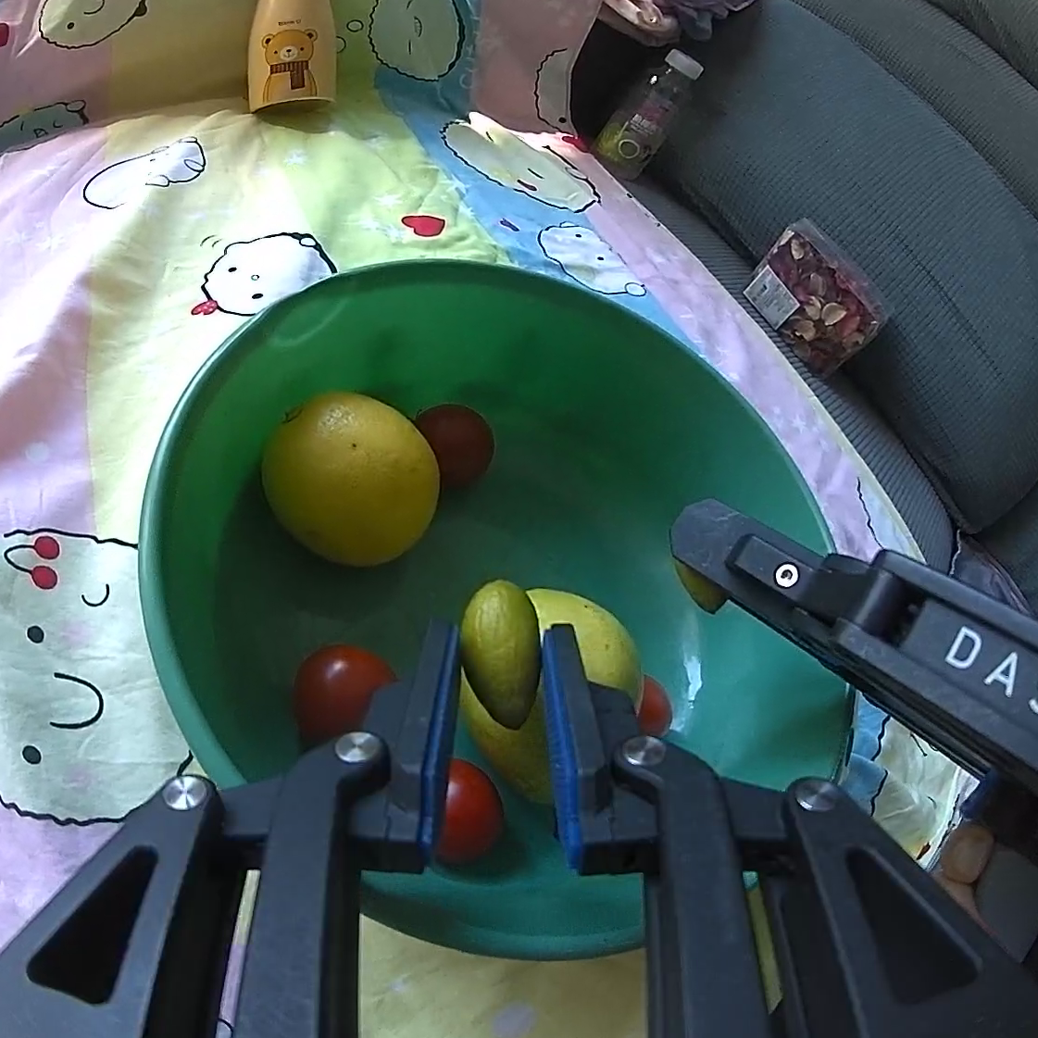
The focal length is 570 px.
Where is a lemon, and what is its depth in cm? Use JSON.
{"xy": [348, 475], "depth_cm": 15.5}
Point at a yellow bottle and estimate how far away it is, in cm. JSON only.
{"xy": [292, 41], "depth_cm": 27.9}
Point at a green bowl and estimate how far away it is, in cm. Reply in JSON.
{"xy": [616, 425], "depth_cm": 22.5}
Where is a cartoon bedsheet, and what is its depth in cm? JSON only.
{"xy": [66, 216], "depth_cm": 20.7}
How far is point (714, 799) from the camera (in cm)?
6.5
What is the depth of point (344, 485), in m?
0.155
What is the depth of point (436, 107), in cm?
43.3
